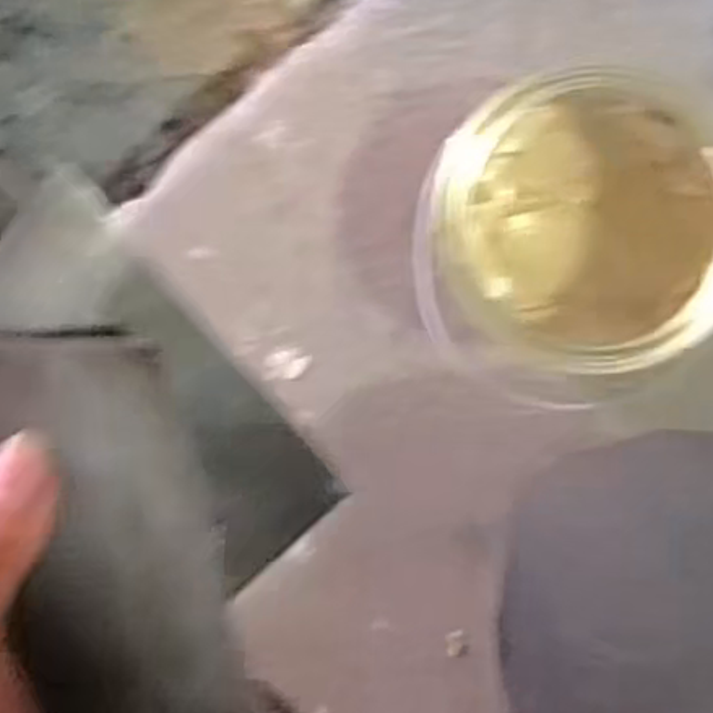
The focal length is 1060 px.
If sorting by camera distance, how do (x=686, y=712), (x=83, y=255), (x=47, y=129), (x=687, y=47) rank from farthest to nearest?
1. (x=47, y=129)
2. (x=687, y=47)
3. (x=686, y=712)
4. (x=83, y=255)

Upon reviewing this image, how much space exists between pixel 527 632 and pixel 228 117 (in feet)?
1.431

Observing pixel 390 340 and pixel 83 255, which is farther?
pixel 390 340

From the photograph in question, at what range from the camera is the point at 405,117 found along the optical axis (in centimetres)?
71.5

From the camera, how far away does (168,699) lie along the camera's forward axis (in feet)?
1.027

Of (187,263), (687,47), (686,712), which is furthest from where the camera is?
(187,263)

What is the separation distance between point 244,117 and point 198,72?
284 mm

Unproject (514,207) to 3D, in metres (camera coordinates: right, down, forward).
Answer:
(0.101, -0.096, 0.678)

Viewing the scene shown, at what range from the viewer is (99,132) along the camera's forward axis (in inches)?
39.23

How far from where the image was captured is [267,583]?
28.83 inches

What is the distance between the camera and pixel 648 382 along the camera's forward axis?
0.683 m

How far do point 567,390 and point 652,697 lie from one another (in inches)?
11.46

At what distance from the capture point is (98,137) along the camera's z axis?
995 mm

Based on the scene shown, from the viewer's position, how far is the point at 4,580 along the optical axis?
0.285 metres

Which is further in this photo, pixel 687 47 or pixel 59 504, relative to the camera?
pixel 687 47

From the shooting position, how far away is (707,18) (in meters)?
0.674

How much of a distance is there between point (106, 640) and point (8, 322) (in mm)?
97

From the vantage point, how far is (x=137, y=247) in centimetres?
74.4

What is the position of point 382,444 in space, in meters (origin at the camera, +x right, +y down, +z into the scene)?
(0.018, 0.060, 0.724)

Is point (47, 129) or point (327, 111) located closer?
point (327, 111)

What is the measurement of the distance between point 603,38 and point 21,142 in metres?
0.591

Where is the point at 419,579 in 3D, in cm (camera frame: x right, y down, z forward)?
(4.3, 15.1, 72.7)

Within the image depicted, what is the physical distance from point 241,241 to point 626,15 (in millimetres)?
300
